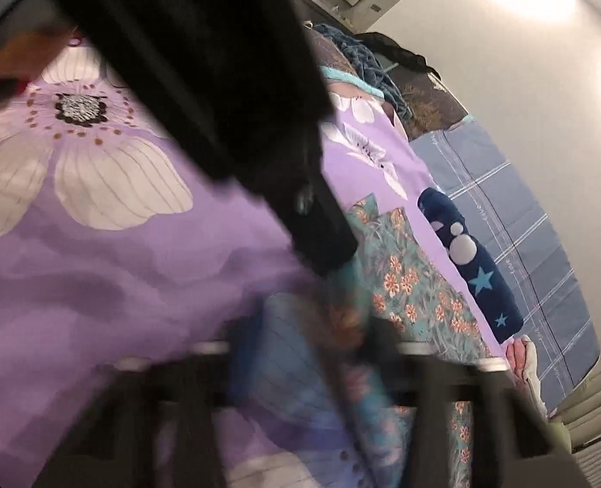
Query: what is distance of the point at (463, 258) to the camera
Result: 473 mm.
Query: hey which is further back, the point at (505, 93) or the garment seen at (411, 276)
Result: The point at (505, 93).
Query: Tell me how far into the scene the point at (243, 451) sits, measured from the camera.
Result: 84 mm.
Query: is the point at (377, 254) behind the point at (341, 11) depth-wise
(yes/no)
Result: No.
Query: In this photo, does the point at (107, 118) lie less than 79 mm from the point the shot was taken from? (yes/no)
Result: No.
